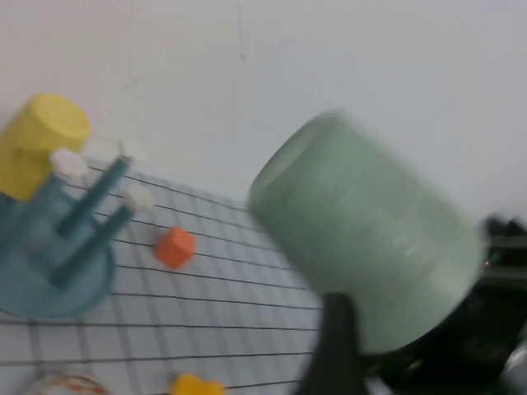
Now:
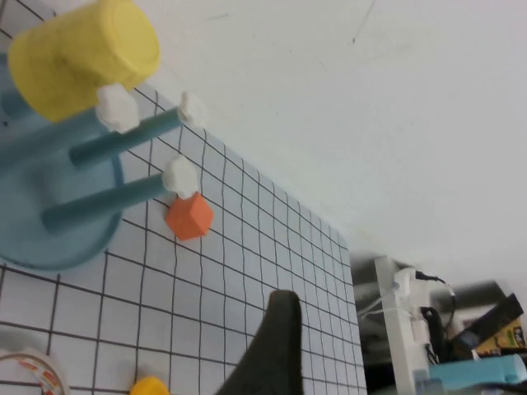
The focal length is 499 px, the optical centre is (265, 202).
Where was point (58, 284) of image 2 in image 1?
[80, 325]
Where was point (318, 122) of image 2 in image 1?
[251, 135]
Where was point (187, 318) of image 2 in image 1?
[203, 327]
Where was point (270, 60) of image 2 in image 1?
[188, 100]
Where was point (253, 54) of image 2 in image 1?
[172, 102]
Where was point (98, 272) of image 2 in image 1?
[111, 310]
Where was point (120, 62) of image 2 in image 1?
[58, 135]
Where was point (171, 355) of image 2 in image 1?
[199, 359]
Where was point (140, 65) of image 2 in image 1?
[74, 131]
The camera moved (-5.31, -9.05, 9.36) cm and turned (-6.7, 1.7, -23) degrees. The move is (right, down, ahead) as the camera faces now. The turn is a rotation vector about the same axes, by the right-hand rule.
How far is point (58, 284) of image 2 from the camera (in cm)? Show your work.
Match in image 1: (80, 325)
Lens distortion: small
Without the rotation = (80, 325) rotated by (6.7, -1.7, 23) degrees = (44, 183)
Shift in y = 183 − 284 = -101 px
Pixels from centre = 183 − 202 = -19 px
Depth = (focal length × move down − pixels from centre × move ahead) ÷ shift = (499 × (-9.05) − (-19) × 9.36) ÷ (-101) = (-4515.95 − (-177.84)) ÷ (-101) = -4338.11 ÷ (-101) = 43.0 cm
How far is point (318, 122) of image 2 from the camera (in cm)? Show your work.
Match in image 1: (251, 135)
Lens distortion: small
Without the rotation = (251, 135) rotated by (6.7, -1.7, 23) degrees = (276, 73)
Shift in y = 73 − 122 = -49 px
Pixels from centre = 73 − 202 = -129 px
Depth = (focal length × move down − pixels from centre × move ahead) ÷ shift = (499 × (-9.05) − (-129) × 9.36) ÷ (-49) = (-4515.95 − (-1207.44)) ÷ (-49) = -3308.51 ÷ (-49) = 67.5 cm
